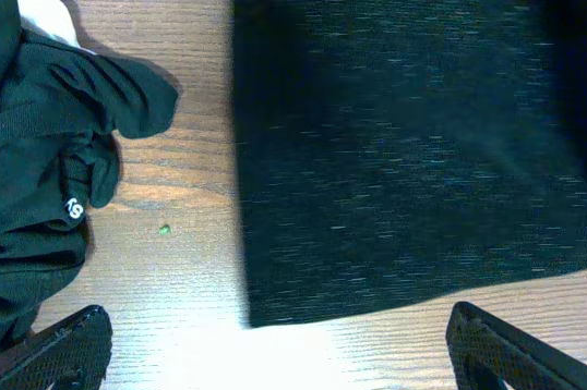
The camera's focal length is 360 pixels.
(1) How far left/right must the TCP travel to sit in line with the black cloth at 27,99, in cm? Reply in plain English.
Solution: Maybe 14.8 centimetres to the left.
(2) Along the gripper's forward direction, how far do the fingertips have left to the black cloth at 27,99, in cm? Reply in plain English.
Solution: About 14.6 centimetres, forward only.
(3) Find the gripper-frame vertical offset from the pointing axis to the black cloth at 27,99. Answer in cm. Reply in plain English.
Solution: You'd move 3.1 centimetres up.
